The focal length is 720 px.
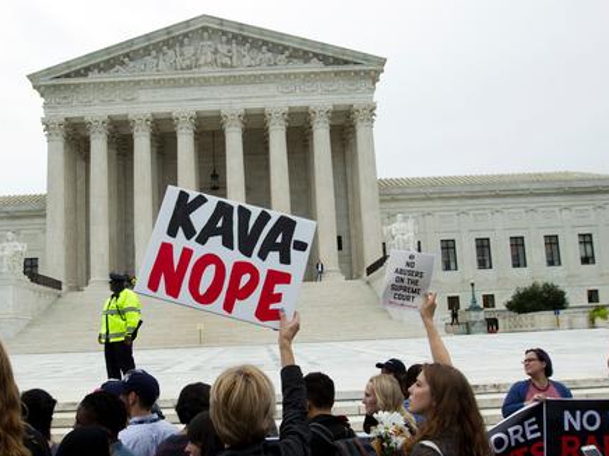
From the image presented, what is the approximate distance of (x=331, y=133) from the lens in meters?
52.3

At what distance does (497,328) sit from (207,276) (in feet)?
116

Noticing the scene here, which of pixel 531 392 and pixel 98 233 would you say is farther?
pixel 98 233

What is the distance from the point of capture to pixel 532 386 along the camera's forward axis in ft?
21.5

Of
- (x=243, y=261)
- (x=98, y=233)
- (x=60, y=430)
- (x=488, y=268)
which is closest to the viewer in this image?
(x=243, y=261)

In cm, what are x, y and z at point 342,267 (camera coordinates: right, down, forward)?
(266, 273, 5104)

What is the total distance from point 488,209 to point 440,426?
181ft

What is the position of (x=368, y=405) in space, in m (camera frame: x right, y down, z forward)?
(0.44, 1.23, 5.05)

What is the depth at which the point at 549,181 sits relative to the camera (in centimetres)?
5745

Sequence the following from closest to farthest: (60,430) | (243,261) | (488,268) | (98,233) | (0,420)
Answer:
(0,420), (243,261), (60,430), (98,233), (488,268)

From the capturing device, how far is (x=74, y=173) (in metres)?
46.8

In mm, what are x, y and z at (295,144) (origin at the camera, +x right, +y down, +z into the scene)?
(-687, -6171, 53437)

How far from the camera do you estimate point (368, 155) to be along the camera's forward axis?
4533 cm

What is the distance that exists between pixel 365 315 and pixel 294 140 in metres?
21.4

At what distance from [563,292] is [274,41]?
2584 centimetres

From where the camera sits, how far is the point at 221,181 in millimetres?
51858

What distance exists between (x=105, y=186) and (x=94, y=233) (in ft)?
9.93

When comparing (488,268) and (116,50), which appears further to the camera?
(488,268)

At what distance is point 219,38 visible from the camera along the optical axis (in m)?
46.5

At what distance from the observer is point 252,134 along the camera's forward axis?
174 feet

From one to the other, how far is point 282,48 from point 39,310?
22266 mm

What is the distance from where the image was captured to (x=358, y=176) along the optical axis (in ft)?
152

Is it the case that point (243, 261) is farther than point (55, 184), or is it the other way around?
point (55, 184)
